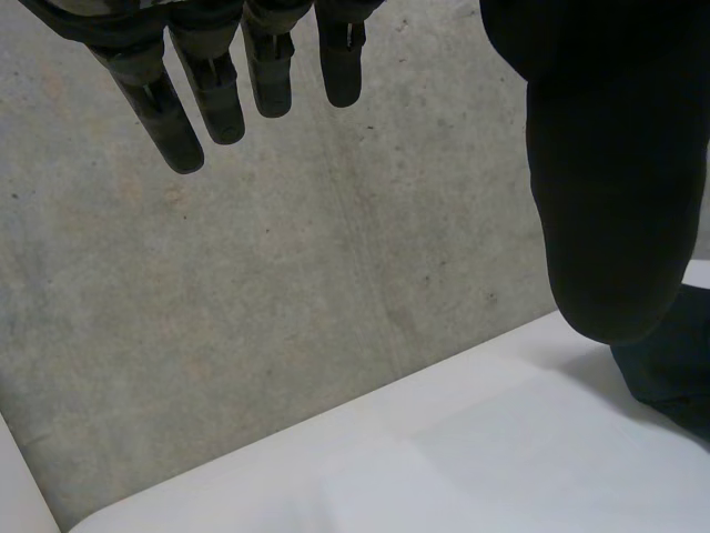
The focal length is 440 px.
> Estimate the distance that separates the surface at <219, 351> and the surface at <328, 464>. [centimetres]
approximately 24.1 centimetres
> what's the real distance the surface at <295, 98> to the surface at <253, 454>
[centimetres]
approximately 55.8 centimetres
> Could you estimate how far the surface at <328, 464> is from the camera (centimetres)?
approximately 59.9 centimetres
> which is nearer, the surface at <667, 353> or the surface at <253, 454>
the surface at <667, 353>
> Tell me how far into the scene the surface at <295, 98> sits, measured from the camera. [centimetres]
approximately 67.3 centimetres
